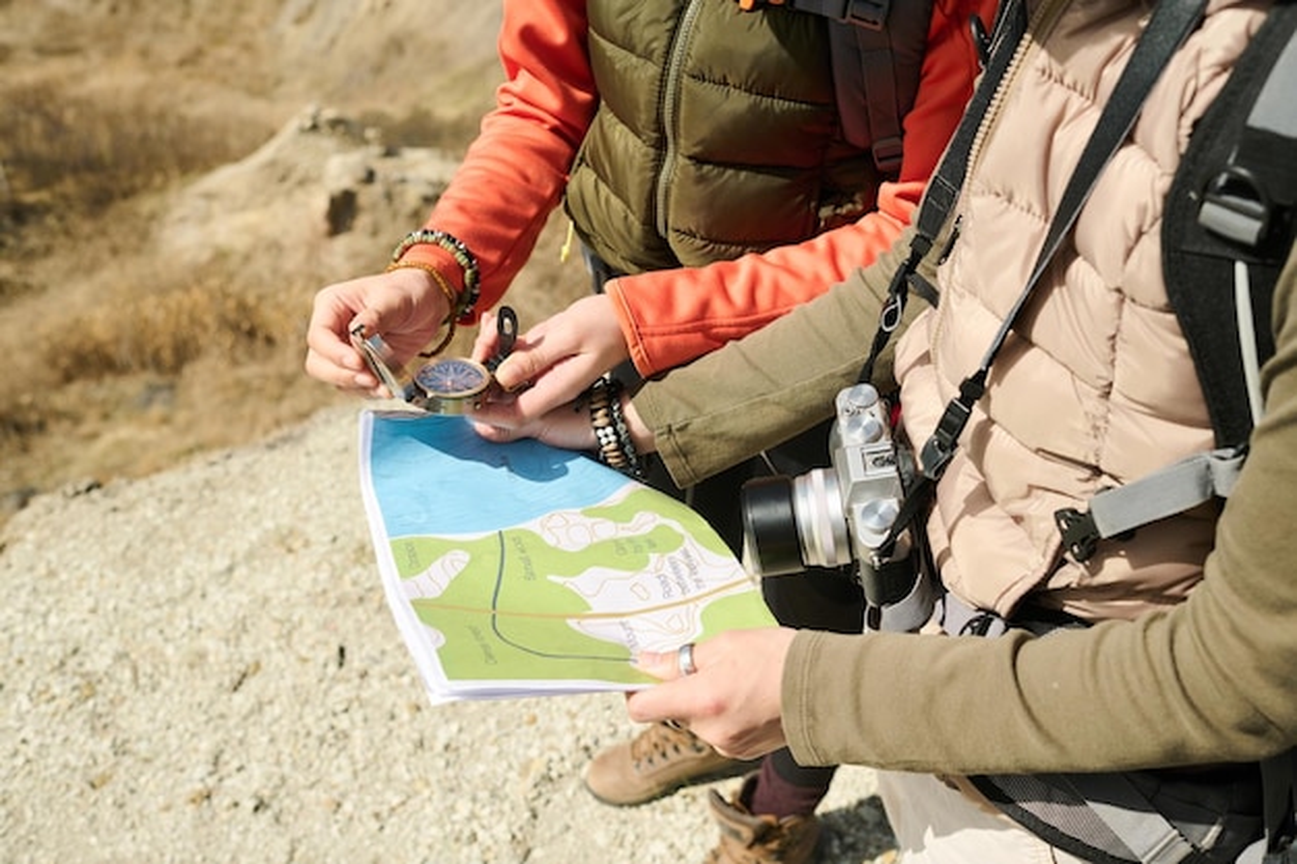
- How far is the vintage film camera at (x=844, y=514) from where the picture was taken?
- Roughly 87.8cm
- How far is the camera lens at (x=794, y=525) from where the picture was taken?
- Roughly 88.8cm
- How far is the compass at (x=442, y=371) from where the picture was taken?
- Roughly 97.1cm
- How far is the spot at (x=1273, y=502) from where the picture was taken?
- Roughly 66.8cm
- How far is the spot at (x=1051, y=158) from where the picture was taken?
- Roughly 76.1cm
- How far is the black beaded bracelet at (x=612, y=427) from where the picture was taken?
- Roughly 100.0cm
